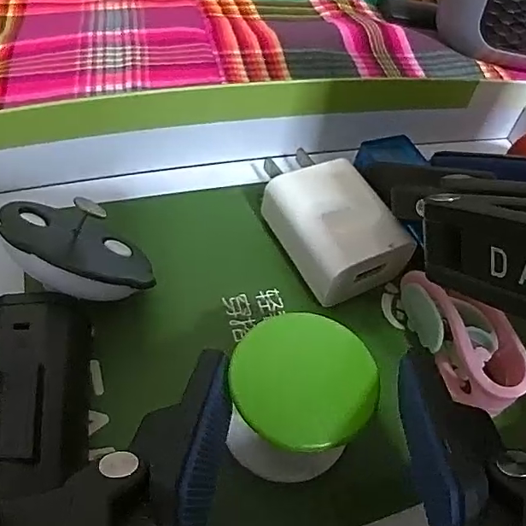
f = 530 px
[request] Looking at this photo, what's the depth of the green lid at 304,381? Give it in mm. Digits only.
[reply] 110
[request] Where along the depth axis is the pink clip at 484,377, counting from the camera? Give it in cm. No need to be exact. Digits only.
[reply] 13
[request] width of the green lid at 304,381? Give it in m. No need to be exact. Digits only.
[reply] 0.03
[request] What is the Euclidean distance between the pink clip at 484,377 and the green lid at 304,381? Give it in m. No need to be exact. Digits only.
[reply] 0.05
